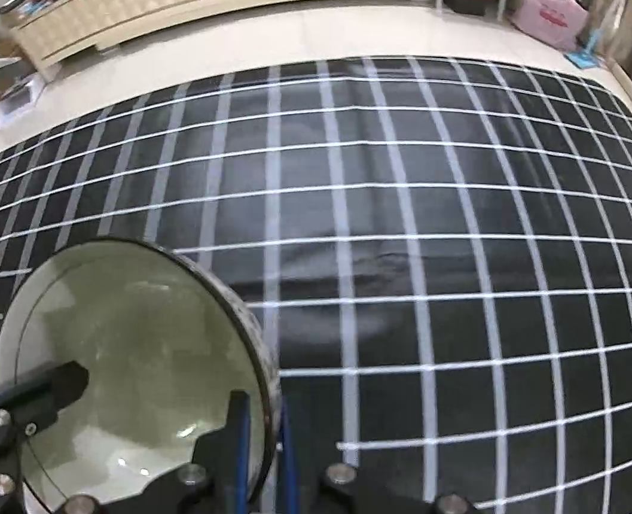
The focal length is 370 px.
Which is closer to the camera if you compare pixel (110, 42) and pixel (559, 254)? Pixel (559, 254).
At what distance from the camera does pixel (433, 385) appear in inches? 8.6 inches.
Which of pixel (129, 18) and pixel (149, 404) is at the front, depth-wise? Pixel (149, 404).
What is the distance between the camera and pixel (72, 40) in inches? 43.8 inches.
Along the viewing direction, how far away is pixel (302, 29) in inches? 45.7 inches.
